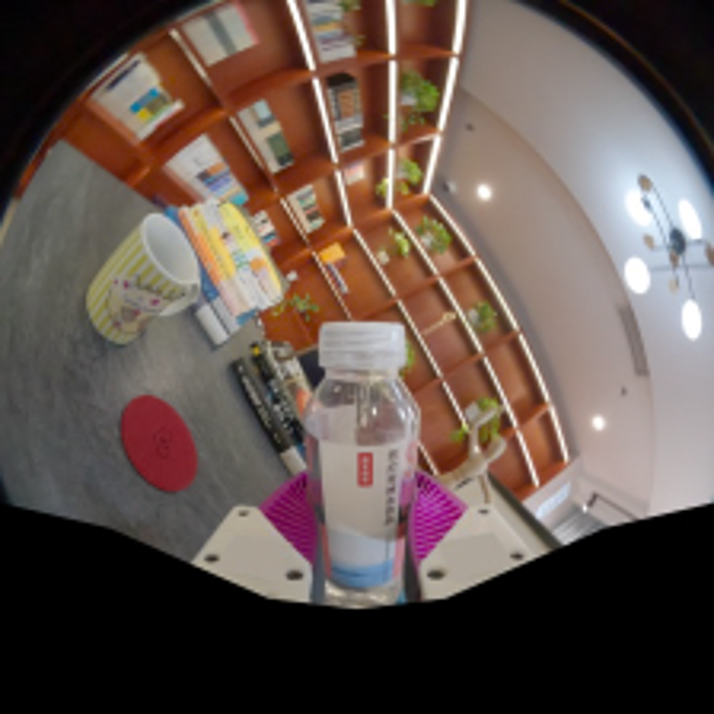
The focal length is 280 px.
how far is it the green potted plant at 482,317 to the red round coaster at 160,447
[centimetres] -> 248.4 centimeters
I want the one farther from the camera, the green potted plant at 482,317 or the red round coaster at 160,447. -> the green potted plant
